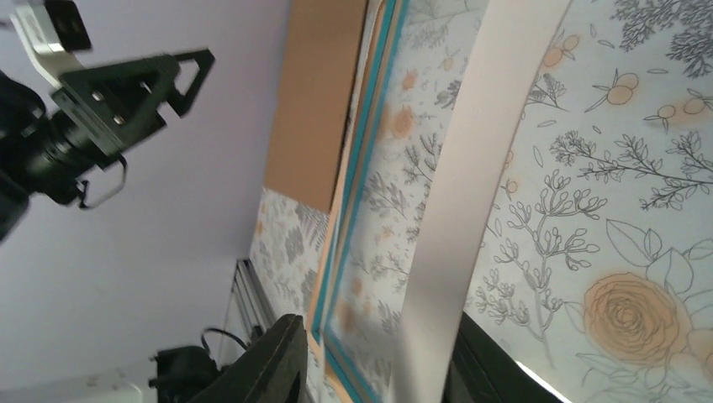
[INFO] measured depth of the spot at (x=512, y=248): 213 millimetres.
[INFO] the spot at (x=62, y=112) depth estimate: 319 millimetres.
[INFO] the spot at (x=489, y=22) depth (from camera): 67 millimetres.
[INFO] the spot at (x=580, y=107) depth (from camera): 187 millimetres.
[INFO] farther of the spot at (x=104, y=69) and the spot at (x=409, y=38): The spot at (x=409, y=38).
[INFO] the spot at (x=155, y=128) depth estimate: 361 millimetres.
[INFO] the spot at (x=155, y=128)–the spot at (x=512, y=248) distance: 345 millimetres.
